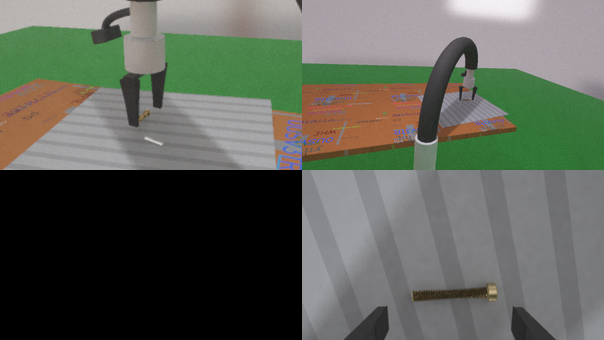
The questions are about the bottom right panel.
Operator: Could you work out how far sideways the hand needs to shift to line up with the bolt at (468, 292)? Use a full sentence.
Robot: The lateral offset of the bolt at (468, 292) from the gripper fingertips is 12 mm right.
